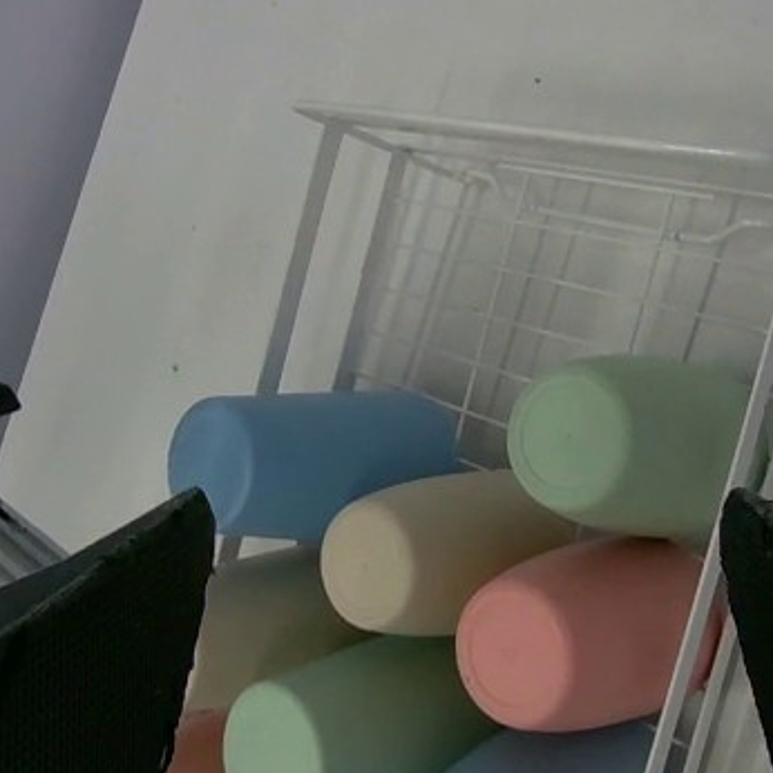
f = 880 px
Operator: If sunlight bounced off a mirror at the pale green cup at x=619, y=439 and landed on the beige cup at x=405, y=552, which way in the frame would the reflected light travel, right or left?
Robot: left
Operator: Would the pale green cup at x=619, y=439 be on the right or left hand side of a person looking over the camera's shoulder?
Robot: right
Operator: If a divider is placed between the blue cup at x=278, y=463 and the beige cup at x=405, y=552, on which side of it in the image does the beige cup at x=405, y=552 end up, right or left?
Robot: right
